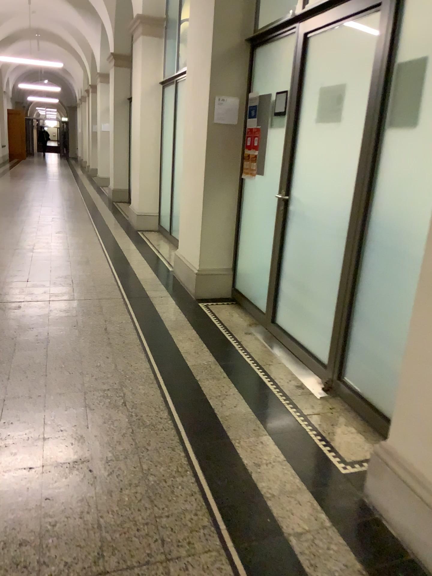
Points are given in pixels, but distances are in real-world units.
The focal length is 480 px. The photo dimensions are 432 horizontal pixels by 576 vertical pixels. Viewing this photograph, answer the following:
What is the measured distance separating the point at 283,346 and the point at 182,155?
87.7 inches

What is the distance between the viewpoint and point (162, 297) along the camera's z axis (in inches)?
168

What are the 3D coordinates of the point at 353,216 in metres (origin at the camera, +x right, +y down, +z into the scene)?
(0.73, -0.35, 2.54)

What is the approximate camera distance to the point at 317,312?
3.04m

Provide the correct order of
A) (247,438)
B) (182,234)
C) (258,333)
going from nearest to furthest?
1. (247,438)
2. (258,333)
3. (182,234)

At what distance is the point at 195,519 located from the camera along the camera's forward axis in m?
1.76

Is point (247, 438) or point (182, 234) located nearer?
point (247, 438)

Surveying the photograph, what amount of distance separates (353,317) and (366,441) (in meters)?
0.69

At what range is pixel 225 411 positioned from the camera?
8.20ft

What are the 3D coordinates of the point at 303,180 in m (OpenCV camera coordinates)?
(0.60, -0.69, 3.24)

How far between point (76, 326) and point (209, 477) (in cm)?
184

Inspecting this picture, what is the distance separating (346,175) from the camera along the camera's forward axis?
2664mm

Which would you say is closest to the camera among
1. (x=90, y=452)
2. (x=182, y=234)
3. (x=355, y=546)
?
(x=355, y=546)

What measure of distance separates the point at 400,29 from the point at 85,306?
2892 millimetres

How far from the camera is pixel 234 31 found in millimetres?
3793

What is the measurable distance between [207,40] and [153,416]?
10.7 feet

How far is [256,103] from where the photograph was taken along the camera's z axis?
3840 mm

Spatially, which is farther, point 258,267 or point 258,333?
point 258,267

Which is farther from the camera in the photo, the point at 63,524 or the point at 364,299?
the point at 364,299

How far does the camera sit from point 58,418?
233 cm

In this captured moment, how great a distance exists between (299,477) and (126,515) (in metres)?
0.74

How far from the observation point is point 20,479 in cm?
191

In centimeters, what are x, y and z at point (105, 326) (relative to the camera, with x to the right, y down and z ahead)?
(-80, 33, 351)
